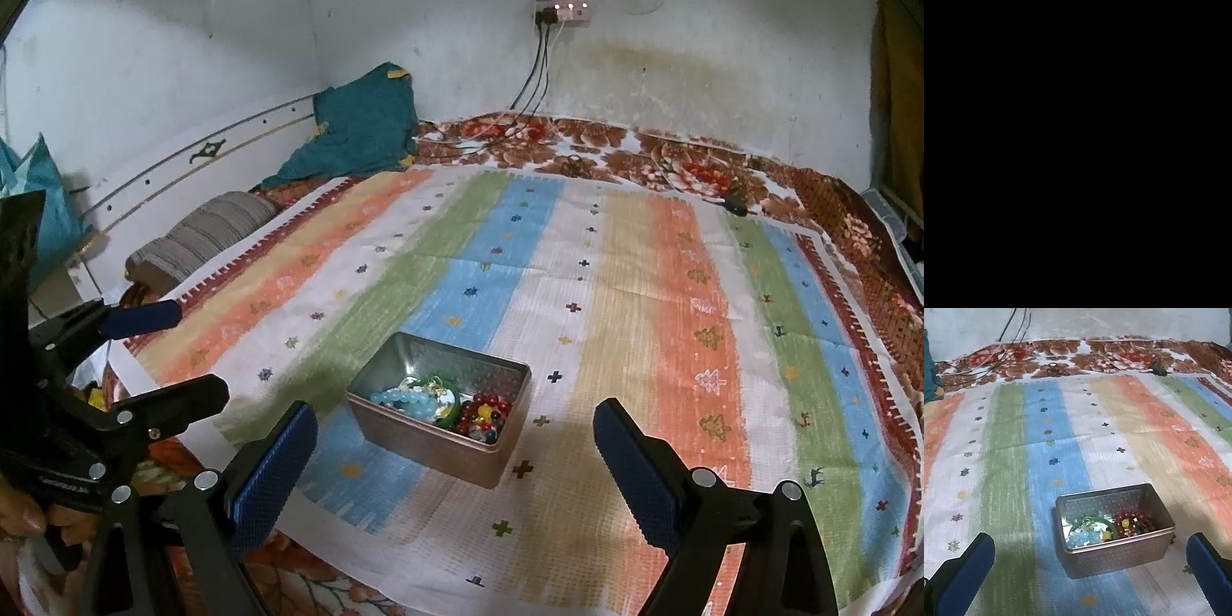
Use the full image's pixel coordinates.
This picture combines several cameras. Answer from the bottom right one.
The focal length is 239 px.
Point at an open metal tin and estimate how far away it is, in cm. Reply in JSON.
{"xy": [1117, 557], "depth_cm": 28.0}
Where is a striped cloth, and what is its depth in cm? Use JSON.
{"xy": [1016, 462], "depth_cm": 46.8}
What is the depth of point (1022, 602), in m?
0.255
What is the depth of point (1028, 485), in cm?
42.2
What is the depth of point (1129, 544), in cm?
26.9
